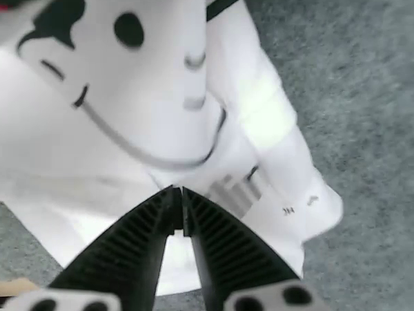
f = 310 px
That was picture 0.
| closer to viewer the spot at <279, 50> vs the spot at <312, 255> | the spot at <279, 50> |
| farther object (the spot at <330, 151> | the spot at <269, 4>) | the spot at <330, 151> |
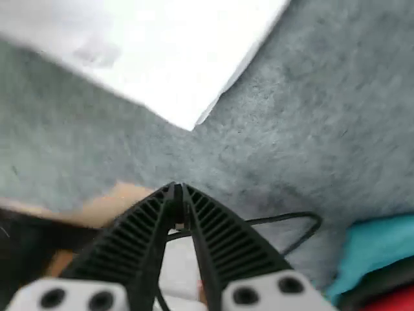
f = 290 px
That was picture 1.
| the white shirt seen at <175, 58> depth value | 163 millimeters |
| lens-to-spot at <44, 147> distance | 216 millimeters |
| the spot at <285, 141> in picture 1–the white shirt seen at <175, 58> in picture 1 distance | 86 millimeters |
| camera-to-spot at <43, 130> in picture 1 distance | 206 millimeters |
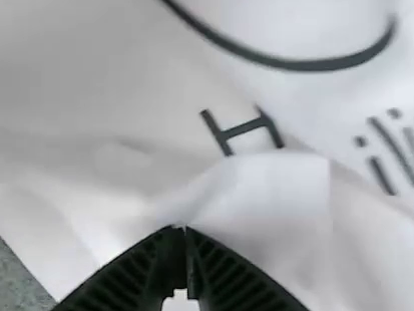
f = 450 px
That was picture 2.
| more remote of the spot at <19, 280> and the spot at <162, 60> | the spot at <19, 280> |
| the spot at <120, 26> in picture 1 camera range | 156 millimeters |
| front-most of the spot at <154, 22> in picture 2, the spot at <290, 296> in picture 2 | the spot at <290, 296> in picture 2 |
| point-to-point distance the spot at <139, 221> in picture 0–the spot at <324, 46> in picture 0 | 104 millimeters |
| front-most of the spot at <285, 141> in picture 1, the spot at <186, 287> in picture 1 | the spot at <285, 141> in picture 1 |
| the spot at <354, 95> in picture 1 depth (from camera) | 164 millimeters |
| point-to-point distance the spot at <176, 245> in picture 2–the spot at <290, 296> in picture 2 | 38 millimeters |
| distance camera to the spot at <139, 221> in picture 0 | 108 millimeters |
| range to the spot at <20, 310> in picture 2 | 208 millimeters |
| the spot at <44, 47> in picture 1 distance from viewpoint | 169 millimeters |
